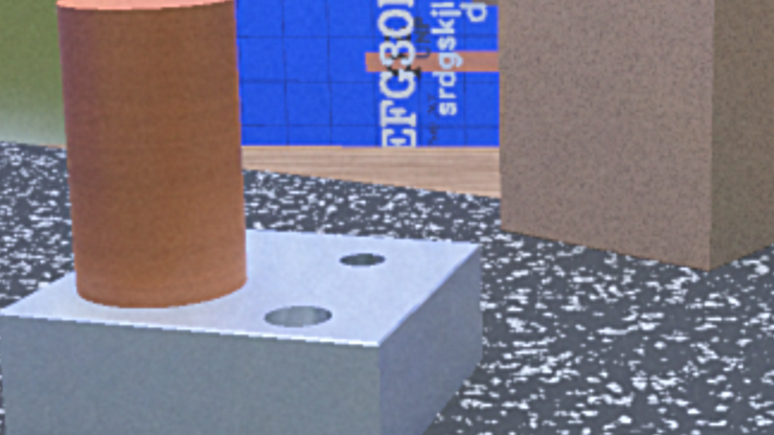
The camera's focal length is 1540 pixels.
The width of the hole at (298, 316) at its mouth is 1.4cm.
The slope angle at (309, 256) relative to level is 0°.
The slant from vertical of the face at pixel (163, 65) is 0°.
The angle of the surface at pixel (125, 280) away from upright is 0°.
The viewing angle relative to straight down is 76°.
